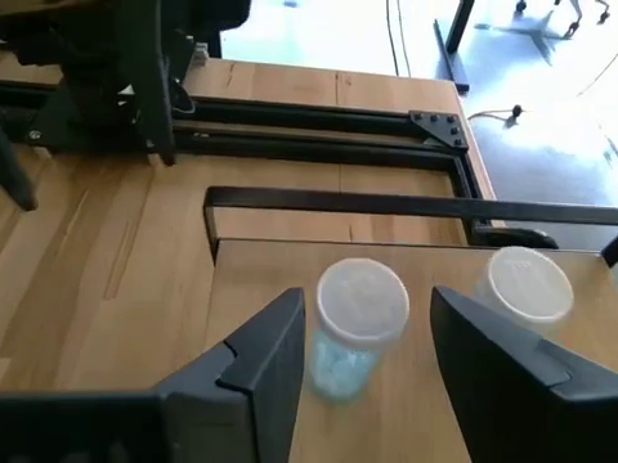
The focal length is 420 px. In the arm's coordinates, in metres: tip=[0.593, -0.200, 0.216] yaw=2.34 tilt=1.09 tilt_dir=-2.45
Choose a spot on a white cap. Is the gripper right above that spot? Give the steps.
White cap: pixel (362, 301)
Going straight down, the gripper lands at: (371, 312)
Offset right in the picture ≈ -0.002 m
Offset up in the picture ≈ 0.004 m
Picture right, in the arm's axes = (cos(yaw), sin(yaw)) = (cos(2.34), sin(2.34)) = (-0.696, 0.718)
Picture up, in the arm's axes = (-sin(yaw), cos(yaw)) = (-0.718, -0.696)
Move = offset right · picture right + offset up · picture up = -0.002 · (-0.696, 0.718) + 0.004 · (-0.718, -0.696) = (-0.001, -0.004) m
New position = tip + move = (0.593, -0.200) + (-0.001, -0.004) = (0.592, -0.204) m
Distance to move = √((-0.001)² + (-0.004)²) = 0.004 m
Lined up (within 0.02 m)? 0.004 < 0.02, so yes
